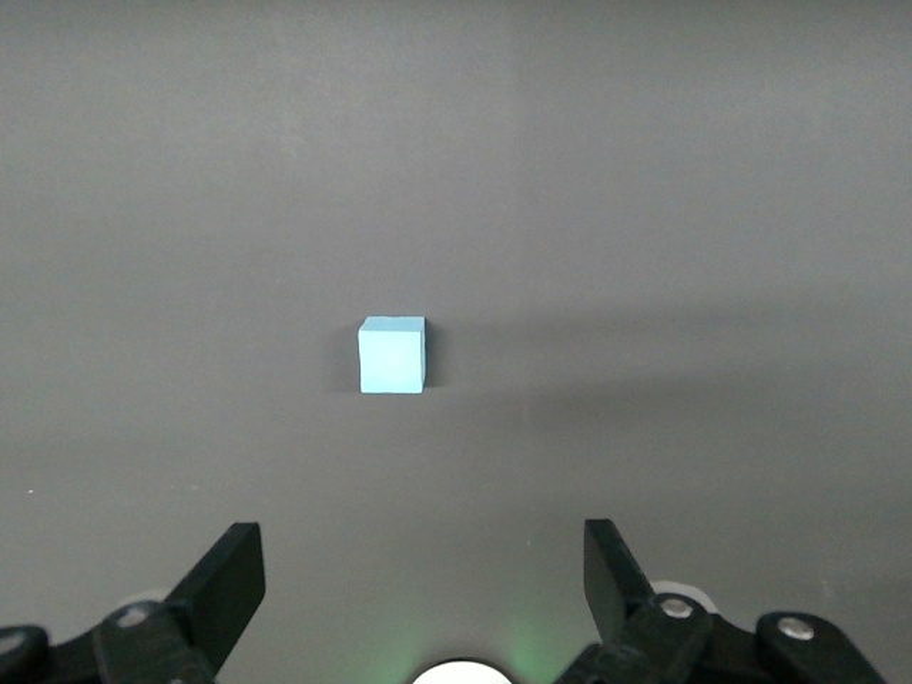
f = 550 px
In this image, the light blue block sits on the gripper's left.
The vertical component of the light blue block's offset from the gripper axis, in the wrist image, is 3.8 centimetres up.
